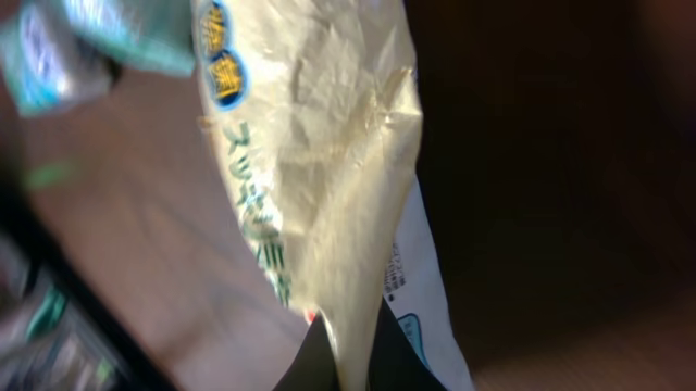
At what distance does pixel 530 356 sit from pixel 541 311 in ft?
0.087

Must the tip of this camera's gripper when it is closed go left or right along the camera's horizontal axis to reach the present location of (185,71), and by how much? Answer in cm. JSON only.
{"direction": "left", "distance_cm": 8.9}

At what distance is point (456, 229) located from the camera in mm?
160

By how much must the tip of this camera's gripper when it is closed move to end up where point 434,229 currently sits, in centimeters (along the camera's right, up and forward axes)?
(4.2, 1.8, 7.0)

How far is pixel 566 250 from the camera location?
14.2cm

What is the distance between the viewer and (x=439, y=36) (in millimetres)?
136

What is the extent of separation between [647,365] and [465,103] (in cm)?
13.0

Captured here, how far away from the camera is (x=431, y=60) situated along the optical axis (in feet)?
0.460

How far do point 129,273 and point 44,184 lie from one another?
12.3cm

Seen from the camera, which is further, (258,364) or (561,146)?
(258,364)

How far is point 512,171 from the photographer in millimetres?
141

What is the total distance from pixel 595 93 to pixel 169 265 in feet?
0.954

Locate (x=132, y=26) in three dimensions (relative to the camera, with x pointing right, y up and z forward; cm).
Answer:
(-9.9, 7.8, 16.2)

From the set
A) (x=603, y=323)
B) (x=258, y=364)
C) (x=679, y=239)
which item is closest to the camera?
(x=679, y=239)

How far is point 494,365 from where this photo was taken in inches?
6.89

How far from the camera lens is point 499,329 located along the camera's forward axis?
0.167m

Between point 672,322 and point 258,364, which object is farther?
point 258,364

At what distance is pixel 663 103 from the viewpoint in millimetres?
113

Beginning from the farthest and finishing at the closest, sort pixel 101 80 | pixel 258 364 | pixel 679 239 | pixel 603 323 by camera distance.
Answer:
1. pixel 258 364
2. pixel 101 80
3. pixel 603 323
4. pixel 679 239

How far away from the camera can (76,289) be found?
14.16 inches

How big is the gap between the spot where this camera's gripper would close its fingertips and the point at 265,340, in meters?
0.184

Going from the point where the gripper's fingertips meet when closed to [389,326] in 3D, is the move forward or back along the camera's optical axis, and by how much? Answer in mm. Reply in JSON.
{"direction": "back", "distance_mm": 23}

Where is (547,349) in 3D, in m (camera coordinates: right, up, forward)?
(0.092, -0.071, 0.159)

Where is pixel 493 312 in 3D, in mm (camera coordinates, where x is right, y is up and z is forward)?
(70, -56, 166)

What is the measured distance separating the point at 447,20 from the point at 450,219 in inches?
3.26

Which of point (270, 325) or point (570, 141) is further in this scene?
point (270, 325)

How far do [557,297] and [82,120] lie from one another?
0.329 metres
